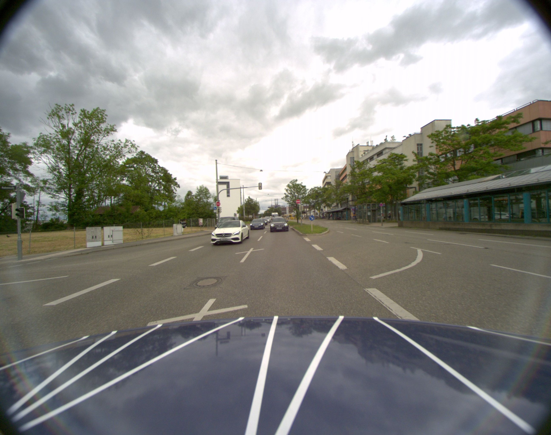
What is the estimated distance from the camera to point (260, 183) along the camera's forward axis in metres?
26.4

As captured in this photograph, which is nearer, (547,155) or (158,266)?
(158,266)

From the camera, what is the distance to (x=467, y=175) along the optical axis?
2638 cm

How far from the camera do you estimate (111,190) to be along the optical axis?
2762 cm

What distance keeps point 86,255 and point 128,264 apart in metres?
6.90

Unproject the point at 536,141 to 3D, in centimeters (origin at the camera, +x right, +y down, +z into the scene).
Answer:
(3358, -1011, 2499)

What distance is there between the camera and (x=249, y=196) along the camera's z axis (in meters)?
65.6

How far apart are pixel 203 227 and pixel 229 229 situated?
2133 cm

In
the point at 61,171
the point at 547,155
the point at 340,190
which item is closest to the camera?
the point at 547,155

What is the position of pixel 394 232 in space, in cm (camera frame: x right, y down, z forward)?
(890, 100, 1460)

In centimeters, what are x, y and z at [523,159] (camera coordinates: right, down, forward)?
(3107, -761, 2434)

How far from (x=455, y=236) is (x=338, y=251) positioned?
10.1 metres

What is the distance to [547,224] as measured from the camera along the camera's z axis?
37.9 ft

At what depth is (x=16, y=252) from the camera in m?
13.1

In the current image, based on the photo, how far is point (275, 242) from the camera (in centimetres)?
1230

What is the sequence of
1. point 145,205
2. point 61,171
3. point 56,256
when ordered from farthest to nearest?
point 145,205 > point 61,171 > point 56,256

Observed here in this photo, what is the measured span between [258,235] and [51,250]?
1468 centimetres

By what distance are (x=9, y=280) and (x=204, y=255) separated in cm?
608

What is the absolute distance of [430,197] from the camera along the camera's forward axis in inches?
755

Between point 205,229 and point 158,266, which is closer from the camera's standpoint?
point 158,266

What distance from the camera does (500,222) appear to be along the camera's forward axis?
13.8m

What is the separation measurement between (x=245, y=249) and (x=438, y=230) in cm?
1653

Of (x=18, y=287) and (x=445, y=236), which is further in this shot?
(x=445, y=236)
